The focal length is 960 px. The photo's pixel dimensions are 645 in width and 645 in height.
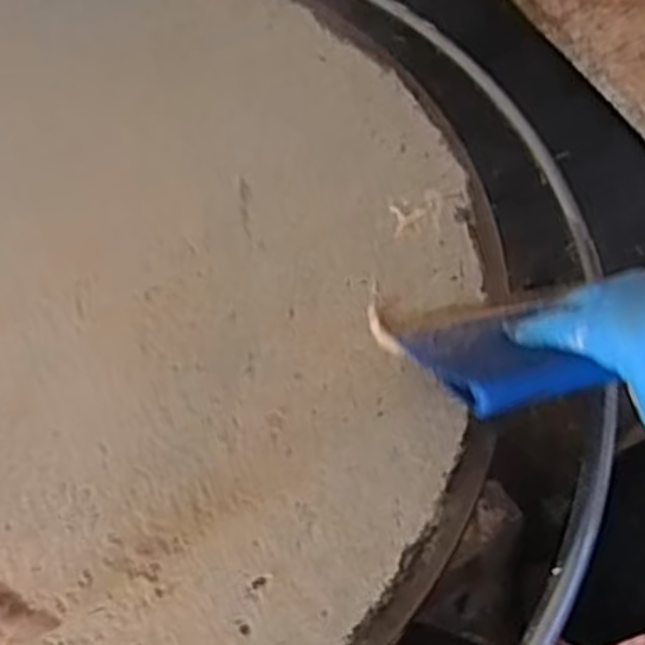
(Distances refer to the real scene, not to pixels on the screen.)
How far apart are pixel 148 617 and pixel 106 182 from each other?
27.6 centimetres

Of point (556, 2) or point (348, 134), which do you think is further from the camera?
point (556, 2)

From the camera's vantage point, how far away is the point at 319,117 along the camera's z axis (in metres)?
0.645

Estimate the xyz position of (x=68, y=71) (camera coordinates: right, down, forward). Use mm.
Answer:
(-167, -166, 669)

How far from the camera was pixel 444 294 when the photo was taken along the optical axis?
1.892 feet

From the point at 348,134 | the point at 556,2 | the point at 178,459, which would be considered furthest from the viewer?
the point at 556,2

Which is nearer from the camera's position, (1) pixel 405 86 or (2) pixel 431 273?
(2) pixel 431 273

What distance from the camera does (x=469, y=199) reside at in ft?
1.981

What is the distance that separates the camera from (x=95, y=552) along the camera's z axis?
20.37 inches

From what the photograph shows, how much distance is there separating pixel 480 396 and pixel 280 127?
267 mm

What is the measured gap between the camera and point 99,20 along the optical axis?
68.6 cm

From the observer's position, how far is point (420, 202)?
1.986 feet

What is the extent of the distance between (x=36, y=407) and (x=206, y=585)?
0.145 meters

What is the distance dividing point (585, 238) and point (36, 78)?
1.251 ft

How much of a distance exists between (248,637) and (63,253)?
0.262 m

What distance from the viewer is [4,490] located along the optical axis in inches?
21.07

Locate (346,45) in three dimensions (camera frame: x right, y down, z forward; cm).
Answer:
(1.8, -18.9, 67.0)

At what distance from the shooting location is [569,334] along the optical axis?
1.512 ft

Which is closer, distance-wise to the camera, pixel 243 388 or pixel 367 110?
pixel 243 388

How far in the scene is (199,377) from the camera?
1.837ft

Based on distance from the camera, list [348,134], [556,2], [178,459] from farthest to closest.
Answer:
[556,2] → [348,134] → [178,459]

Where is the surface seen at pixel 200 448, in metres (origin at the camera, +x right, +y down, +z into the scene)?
(-0.067, 0.071, 0.541)

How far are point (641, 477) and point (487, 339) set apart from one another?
0.609 feet
